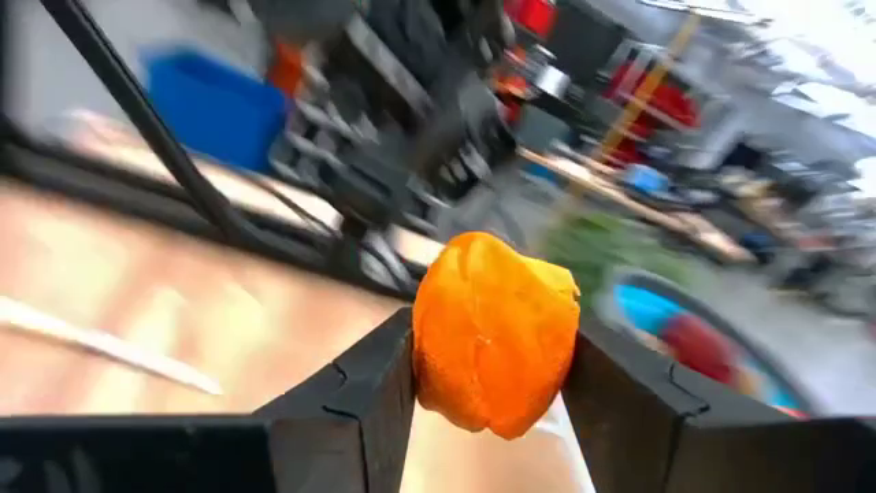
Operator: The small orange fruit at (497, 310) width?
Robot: Maybe 33 mm.
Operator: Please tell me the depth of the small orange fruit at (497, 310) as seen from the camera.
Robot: I'd say 86 mm.
